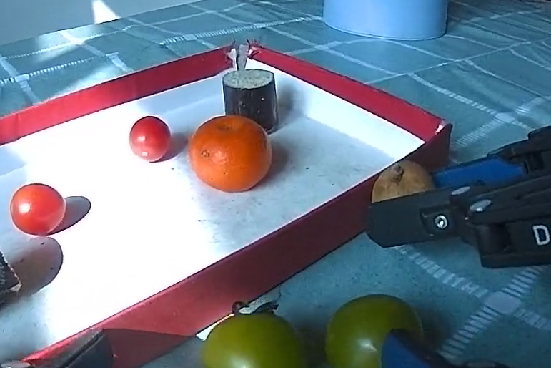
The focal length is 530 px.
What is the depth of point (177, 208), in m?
0.272
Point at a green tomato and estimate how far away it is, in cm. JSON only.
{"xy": [254, 357], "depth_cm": 15.3}
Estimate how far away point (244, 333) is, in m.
0.156
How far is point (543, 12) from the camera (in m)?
0.734
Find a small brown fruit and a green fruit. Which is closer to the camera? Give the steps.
Small brown fruit: pixel (404, 180), depth ~ 21.2 cm
Green fruit: pixel (361, 325), depth ~ 15.9 cm
Compare the depths: 15.9 < 21.2
Closer to the camera: green fruit
